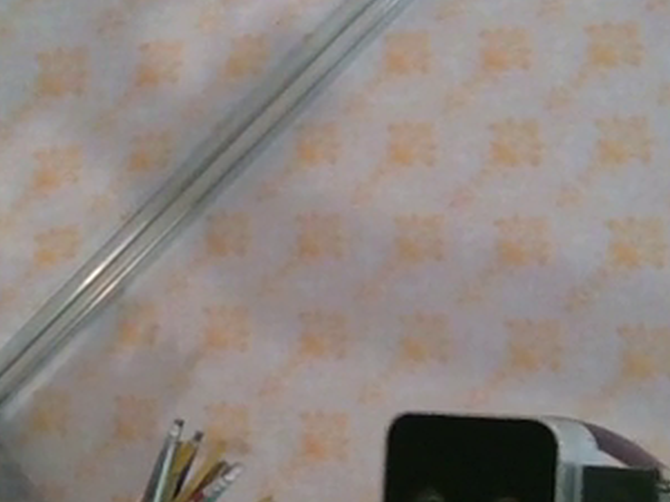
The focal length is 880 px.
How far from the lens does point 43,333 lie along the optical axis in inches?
33.55

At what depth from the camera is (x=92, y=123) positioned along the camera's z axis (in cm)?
74.6

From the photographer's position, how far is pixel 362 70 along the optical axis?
2.861 ft

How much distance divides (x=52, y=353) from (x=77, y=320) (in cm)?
4.4

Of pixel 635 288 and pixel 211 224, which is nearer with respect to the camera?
pixel 635 288

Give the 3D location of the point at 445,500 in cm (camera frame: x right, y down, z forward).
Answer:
(2.4, 5.4, 18.6)

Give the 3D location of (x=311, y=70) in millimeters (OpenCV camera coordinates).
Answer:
(-23, -173, 861)

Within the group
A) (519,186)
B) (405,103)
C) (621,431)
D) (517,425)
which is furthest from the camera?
(405,103)

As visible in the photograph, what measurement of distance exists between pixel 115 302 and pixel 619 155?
49.4cm

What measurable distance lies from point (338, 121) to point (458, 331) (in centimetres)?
24.1

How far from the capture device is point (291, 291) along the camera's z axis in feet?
2.702

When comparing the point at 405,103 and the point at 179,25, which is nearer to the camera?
the point at 179,25

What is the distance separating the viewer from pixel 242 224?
2.814 feet

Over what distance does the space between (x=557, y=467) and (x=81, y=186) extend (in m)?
0.676

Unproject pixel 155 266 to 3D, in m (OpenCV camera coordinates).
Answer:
(-0.179, 0.016, 0.871)

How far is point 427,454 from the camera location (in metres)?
0.192

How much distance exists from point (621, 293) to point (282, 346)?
0.301 meters

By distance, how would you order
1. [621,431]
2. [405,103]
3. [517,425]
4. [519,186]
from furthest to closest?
[405,103] → [519,186] → [621,431] → [517,425]

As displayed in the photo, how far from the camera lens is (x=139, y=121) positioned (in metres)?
0.784

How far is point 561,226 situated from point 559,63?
156mm

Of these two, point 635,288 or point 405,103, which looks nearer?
point 635,288

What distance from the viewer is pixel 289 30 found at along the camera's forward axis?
0.843 metres

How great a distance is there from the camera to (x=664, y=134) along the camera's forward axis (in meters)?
0.770
